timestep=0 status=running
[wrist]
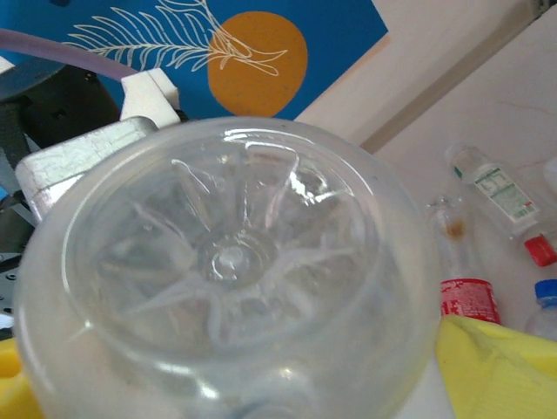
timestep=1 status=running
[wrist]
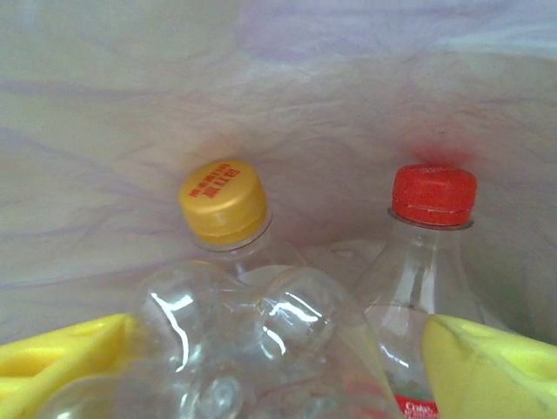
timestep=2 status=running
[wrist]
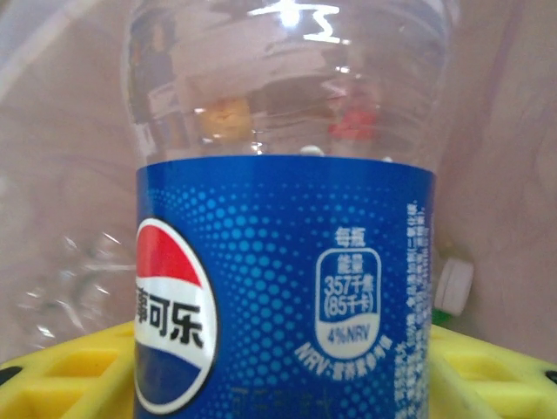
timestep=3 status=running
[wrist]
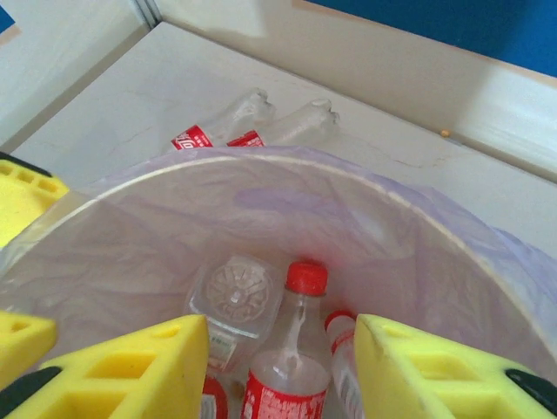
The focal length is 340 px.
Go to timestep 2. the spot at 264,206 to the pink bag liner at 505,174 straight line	6.8 inches
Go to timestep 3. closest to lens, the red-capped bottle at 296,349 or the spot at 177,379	the spot at 177,379
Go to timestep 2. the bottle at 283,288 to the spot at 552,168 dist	6.2 inches
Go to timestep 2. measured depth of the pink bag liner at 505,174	6.9 inches
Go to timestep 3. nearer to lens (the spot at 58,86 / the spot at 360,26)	the spot at 360,26
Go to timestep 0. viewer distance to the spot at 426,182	20.2 inches
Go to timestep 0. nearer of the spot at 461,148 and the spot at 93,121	the spot at 93,121
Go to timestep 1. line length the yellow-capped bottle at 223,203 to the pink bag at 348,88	2.2 inches
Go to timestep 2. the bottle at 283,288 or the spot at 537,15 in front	the bottle at 283,288
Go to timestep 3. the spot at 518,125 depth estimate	16.9 inches
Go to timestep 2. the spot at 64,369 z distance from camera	2.7 inches
